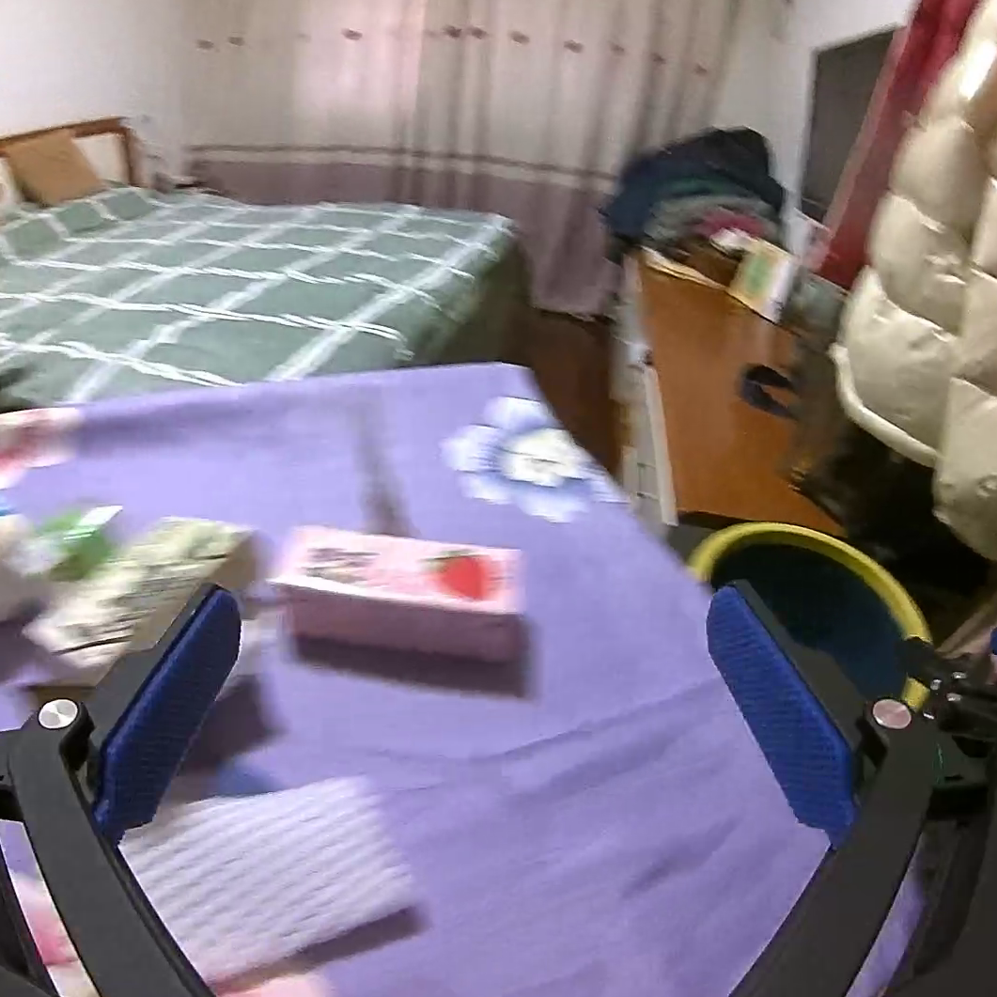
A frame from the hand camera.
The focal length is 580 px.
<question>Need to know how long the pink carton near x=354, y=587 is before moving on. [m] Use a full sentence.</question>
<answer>At its longest, the pink carton near x=354, y=587 measures roughly 0.12 meters.</answer>
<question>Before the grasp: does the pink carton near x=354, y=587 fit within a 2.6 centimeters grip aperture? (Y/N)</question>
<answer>N</answer>
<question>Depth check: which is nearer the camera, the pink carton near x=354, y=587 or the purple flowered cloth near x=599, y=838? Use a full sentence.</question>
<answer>Checking the pink carton near x=354, y=587 against the purple flowered cloth near x=599, y=838, the one with less depth is the purple flowered cloth.</answer>
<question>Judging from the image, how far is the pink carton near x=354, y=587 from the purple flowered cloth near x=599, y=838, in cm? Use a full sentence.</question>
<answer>The purple flowered cloth near x=599, y=838 lies at a distance from the pink carton near x=354, y=587 of about 17 centimeters.</answer>
